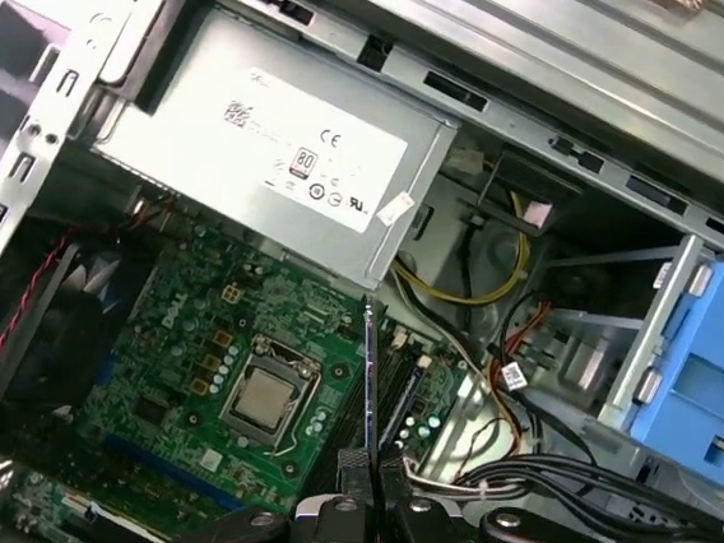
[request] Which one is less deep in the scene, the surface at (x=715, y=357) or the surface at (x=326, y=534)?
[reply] surface at (x=326, y=534)
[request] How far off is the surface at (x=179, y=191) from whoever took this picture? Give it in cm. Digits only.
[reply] 21
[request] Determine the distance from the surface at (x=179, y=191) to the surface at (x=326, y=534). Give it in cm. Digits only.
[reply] 16
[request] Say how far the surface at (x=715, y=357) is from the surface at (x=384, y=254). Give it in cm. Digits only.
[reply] 14
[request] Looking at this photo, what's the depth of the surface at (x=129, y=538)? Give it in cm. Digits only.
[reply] 27
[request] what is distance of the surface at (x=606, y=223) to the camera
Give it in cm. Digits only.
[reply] 26
